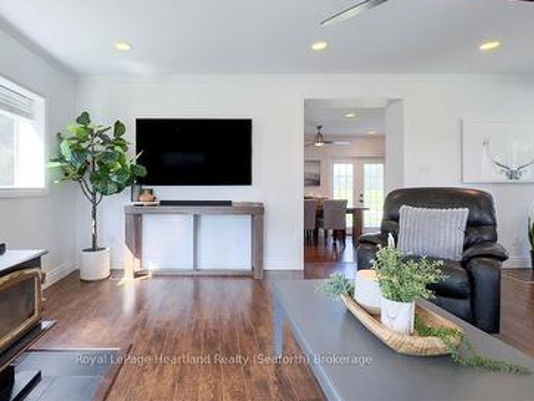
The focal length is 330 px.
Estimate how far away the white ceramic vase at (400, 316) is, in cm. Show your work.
Edge pixels: (382, 297), (413, 333)
True size ≈ 17.2 cm
Apparent size = sqrt((413 - 382)^2 + (333 - 297)^2) = 48 px
Distance from the camera = focal length * true size / apparent size = 330 * 17.2 / 48 = 118.2 cm
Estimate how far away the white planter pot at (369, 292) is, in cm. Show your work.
Edge pixels: (371, 269), (368, 312)
True size ≈ 18.7 cm
Apparent size = sqrt((371 - 368)^2 + (312 - 269)^2) = 43 px
Distance from the camera = focal length * true size / apparent size = 330 * 18.7 / 43 = 143.5 cm
